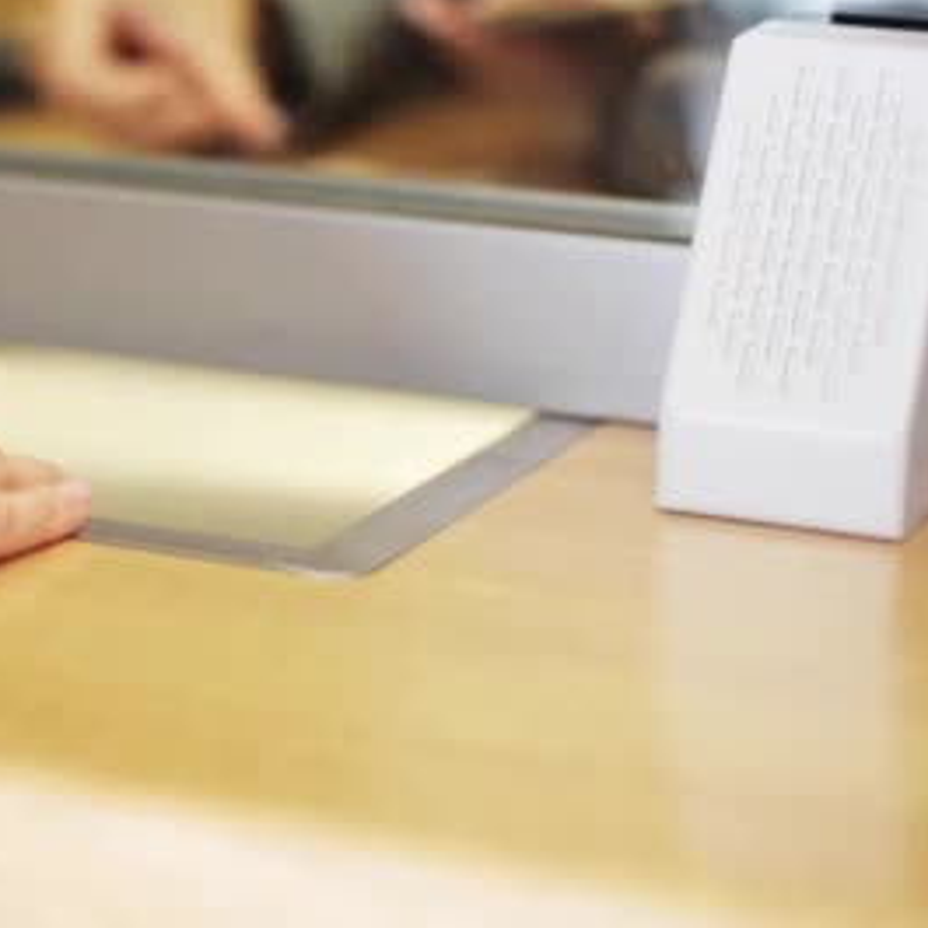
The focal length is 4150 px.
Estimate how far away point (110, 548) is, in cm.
119.0
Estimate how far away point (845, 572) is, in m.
1.172
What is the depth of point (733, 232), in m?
1.223
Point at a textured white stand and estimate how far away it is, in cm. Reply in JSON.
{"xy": [835, 281], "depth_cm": 121.0}
